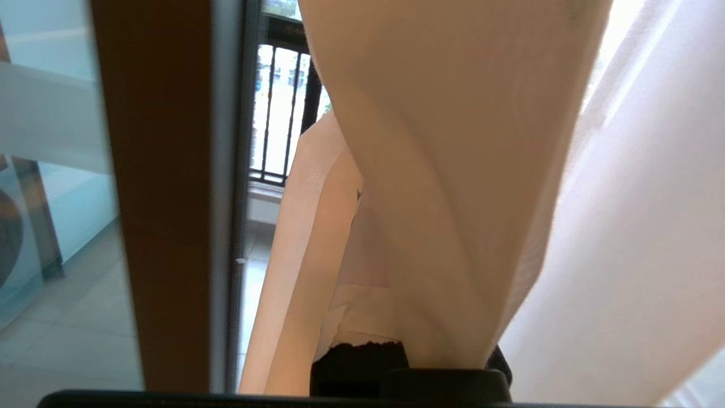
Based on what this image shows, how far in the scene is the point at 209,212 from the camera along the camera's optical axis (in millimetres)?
333

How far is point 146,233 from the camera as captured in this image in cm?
33.2

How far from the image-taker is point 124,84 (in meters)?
0.27

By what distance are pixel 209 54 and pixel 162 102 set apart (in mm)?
54

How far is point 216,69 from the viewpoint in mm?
277

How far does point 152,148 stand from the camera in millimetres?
296

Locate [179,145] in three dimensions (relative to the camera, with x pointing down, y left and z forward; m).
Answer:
(-0.051, 0.152, 0.299)

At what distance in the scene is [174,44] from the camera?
0.26m

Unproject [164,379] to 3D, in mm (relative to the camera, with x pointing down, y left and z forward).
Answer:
(201, 233, 422)

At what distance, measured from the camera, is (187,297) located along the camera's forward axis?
37.2cm

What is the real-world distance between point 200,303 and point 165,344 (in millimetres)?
73

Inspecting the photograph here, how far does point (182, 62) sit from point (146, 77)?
29 mm

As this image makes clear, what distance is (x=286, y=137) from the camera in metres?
2.07

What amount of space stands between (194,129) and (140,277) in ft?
0.54
